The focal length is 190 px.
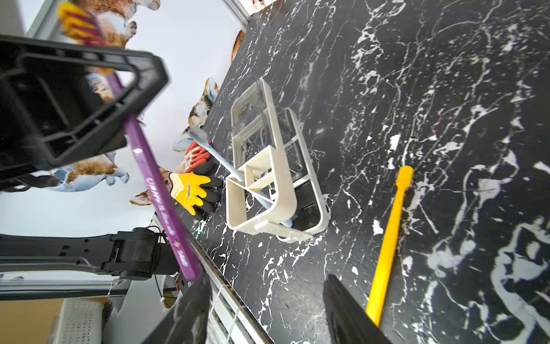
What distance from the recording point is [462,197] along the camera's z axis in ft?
0.60

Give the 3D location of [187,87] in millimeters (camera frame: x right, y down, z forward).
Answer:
(-278, -283, 677)

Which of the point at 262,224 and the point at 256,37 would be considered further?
the point at 256,37

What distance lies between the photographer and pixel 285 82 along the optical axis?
17.09 inches

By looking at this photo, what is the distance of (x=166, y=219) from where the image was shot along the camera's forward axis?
0.14 metres

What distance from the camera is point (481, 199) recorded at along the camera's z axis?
176 mm

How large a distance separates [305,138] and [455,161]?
0.20m

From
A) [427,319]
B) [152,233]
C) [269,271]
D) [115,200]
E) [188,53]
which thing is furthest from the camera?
[188,53]

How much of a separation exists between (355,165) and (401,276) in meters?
0.13

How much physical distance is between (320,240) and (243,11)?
815 millimetres

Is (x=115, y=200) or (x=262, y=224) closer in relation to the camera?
(x=262, y=224)

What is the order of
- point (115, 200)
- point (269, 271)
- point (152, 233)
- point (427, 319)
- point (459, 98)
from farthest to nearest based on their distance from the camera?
point (115, 200) → point (152, 233) → point (269, 271) → point (459, 98) → point (427, 319)

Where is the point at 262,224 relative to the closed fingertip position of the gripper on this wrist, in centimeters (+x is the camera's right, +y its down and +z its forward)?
(-0.5, 0.1, 11.4)

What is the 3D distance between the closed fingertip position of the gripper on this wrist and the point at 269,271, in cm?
22.6

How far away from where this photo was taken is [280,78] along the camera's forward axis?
1.478 ft

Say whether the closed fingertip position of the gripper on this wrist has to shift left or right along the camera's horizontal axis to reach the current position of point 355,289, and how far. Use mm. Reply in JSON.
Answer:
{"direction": "right", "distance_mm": 100}

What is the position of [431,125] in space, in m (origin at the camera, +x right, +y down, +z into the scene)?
(0.189, -0.051, 0.220)

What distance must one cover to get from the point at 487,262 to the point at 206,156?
53.9 centimetres

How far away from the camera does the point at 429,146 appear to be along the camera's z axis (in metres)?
0.21

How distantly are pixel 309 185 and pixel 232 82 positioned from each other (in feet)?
1.54

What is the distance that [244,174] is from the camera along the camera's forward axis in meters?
0.25

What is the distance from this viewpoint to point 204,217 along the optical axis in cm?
47.7

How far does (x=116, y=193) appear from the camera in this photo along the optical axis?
0.61 m

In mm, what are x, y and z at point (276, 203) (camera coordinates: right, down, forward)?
(9, 27, 186)

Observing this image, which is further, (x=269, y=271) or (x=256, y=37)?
(x=256, y=37)

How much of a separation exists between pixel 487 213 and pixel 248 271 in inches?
11.95

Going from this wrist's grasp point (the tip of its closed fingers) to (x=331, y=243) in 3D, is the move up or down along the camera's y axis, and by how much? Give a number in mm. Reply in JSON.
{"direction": "down", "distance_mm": 34}
